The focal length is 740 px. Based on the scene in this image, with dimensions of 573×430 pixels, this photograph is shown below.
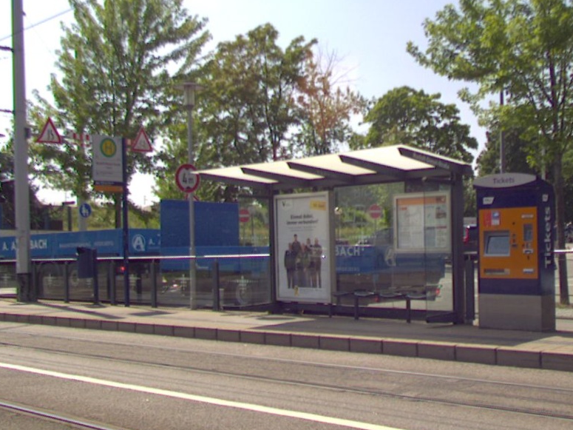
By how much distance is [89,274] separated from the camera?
1660 cm

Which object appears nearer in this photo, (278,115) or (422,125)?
(278,115)

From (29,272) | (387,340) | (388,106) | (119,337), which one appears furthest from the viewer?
(388,106)

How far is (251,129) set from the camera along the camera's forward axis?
47427mm

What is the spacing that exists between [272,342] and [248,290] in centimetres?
576

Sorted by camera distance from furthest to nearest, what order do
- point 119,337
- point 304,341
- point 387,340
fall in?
1. point 119,337
2. point 304,341
3. point 387,340

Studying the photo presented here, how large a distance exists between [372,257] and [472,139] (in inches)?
1805

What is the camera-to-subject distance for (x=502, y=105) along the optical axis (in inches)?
610

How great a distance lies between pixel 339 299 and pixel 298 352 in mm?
3324

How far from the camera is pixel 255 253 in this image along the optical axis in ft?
50.2

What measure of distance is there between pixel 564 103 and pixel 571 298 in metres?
5.46

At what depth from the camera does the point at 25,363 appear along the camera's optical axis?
348 inches

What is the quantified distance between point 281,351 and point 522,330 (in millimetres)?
2952

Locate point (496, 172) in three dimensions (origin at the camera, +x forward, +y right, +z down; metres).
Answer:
(9.58, 2.75, -0.55)

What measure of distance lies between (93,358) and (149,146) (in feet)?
45.5

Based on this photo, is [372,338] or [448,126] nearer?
[372,338]

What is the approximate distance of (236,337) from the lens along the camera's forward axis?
1047cm

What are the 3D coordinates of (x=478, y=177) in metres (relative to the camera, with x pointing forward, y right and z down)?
(9.75, 2.56, -0.49)

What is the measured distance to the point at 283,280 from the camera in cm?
1309

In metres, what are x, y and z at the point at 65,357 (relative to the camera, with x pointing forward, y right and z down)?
(9.41, -2.79, 1.77)

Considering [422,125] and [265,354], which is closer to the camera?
[265,354]

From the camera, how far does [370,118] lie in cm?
5600

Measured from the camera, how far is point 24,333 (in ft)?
41.7
